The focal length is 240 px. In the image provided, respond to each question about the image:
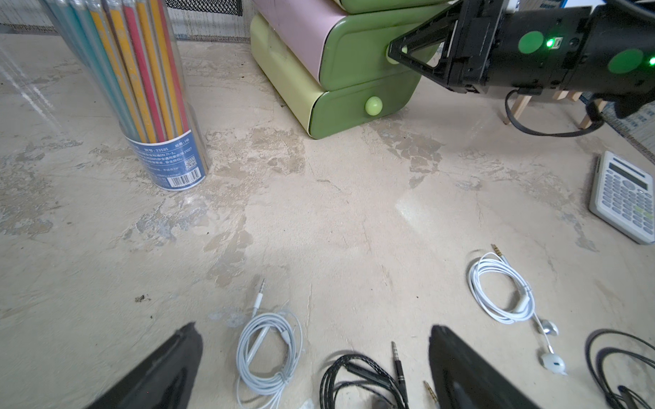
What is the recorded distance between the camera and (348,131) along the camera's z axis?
37.1cm

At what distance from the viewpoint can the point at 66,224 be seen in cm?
22.2

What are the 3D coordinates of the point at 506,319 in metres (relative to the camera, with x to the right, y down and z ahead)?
(0.189, 0.114, 0.263)

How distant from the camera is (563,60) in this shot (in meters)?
0.193

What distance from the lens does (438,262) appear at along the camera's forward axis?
283 mm

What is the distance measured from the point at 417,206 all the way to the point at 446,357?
24.5 cm

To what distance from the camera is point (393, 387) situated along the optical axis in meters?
0.204

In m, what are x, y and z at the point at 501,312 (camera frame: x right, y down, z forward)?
(0.180, 0.104, 0.258)

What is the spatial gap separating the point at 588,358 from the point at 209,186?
0.439 metres

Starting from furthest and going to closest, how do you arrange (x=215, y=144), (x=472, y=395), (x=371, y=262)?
(x=215, y=144) → (x=371, y=262) → (x=472, y=395)

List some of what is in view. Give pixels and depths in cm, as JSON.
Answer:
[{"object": "white earphone coil", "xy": [258, 342], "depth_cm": 20.4}]

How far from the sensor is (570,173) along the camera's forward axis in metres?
0.419

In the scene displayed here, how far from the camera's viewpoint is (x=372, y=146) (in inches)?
14.25

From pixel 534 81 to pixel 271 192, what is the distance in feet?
0.885

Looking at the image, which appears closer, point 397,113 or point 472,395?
point 472,395

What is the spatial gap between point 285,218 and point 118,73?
0.588 feet

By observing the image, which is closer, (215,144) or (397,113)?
(215,144)

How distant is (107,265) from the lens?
212 millimetres
